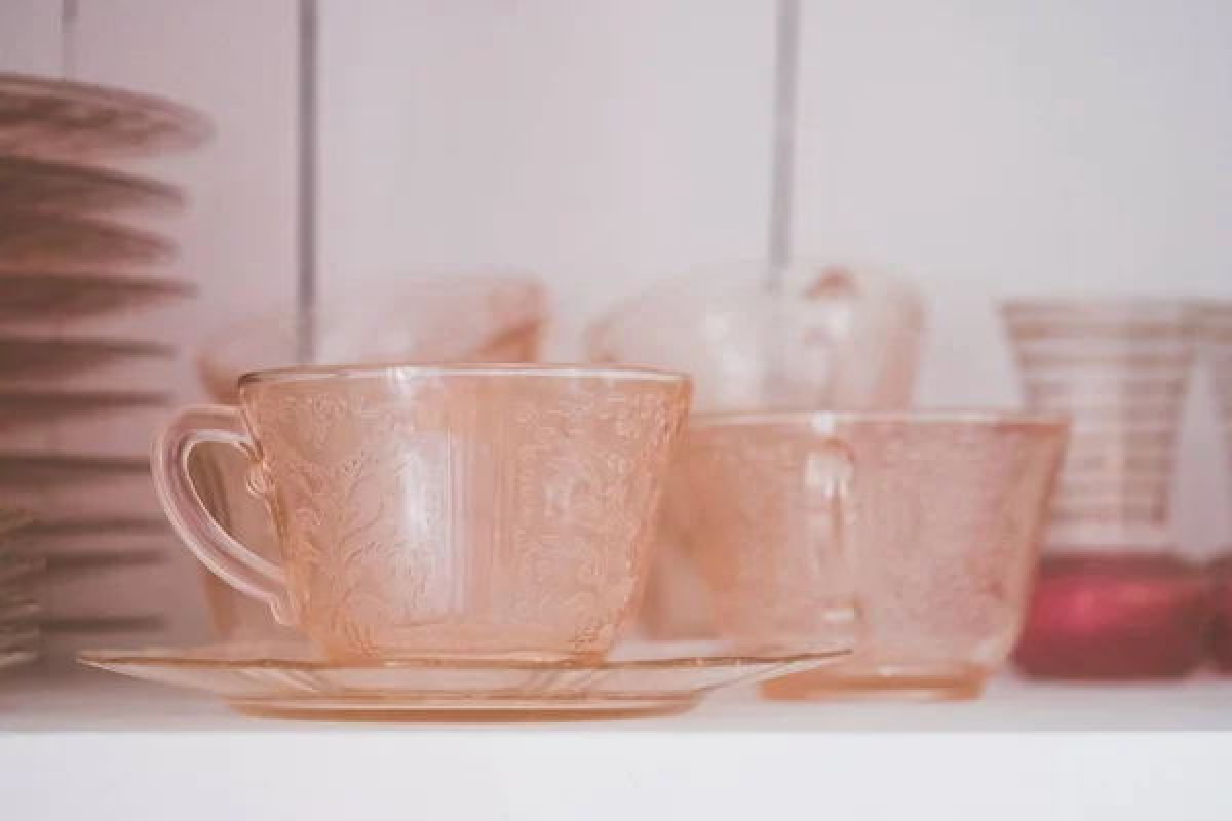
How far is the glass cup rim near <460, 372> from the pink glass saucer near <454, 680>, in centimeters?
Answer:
About 6.2cm.
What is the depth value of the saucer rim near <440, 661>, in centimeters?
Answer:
About 44.2cm.
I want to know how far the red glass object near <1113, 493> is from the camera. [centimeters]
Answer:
About 55.9cm.
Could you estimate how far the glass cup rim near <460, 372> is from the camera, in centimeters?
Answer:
About 46.0cm.
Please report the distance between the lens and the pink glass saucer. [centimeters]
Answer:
About 44.6cm.
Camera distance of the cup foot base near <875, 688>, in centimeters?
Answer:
About 50.5cm.
